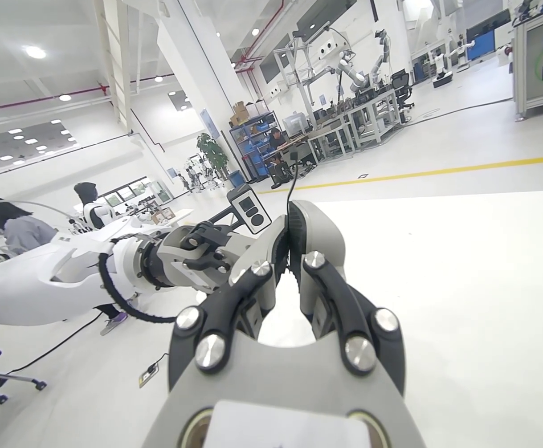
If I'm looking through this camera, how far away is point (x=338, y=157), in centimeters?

393.2 cm

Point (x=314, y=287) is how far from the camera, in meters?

0.084 m

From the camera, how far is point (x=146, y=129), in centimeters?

675.0 cm

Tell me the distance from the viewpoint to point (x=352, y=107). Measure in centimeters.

357.5 cm

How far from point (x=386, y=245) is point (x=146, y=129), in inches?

326.4 in

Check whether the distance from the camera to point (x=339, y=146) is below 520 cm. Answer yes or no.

yes

